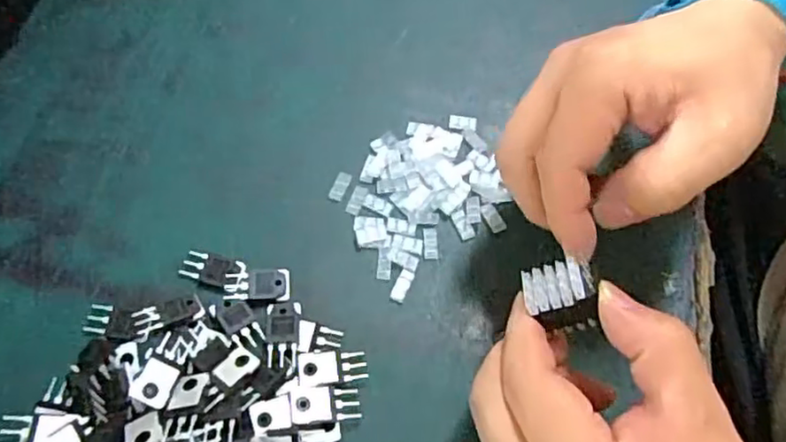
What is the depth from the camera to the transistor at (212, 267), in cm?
31.3
